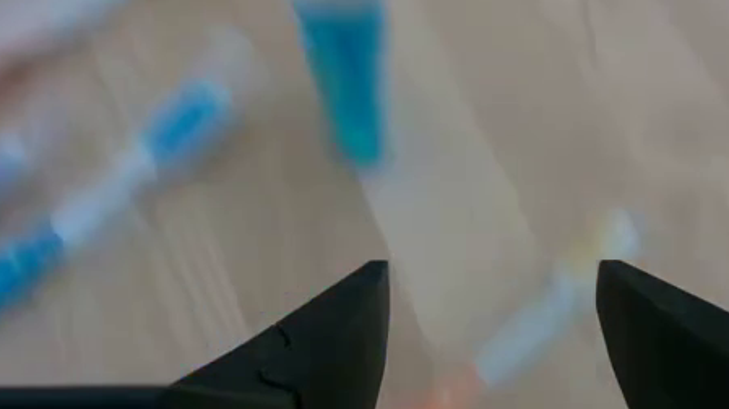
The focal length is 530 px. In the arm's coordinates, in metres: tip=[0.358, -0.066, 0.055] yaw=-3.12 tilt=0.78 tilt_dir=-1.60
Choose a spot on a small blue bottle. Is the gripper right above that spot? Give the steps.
Small blue bottle: pixel (333, 43)
Spot straight below the gripper: (467, 327)
Error right in the picture ~ -0.037 m
Error up in the picture ~ 0.055 m
Picture right, in the arm's axes = (cos(yaw), sin(yaw)) = (cos(-3.12), sin(-3.12)) = (-1.000, -0.022)
Picture up, in the arm's axes = (-sin(yaw), cos(yaw)) = (0.022, -1.000)
Move = error right * picture right + error up * picture up = -0.037 * (-1.000, -0.022) + 0.055 * (0.022, -1.000) = (0.038, -0.054) m
Target = tip + move = (0.358, -0.066) + (0.038, -0.054) = (0.396, -0.120) m
Length of the move = sqrt(0.038**2 + (-0.054)**2) = 0.066 m
Lined up (within 0.02 m)? 0.066 >= 0.02, so no
